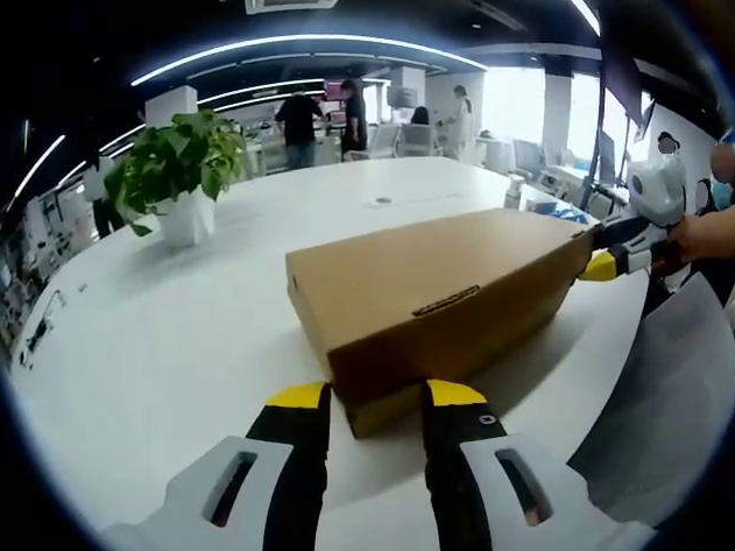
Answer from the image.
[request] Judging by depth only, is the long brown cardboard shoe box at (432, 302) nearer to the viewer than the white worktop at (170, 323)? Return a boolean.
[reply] True
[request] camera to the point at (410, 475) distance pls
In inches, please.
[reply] 5 in
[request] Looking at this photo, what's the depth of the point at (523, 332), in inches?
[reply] 8 in
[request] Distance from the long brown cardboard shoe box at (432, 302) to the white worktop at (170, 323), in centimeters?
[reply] 36 cm
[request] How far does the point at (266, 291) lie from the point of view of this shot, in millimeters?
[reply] 322 mm
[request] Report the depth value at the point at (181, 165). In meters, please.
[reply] 0.33 m
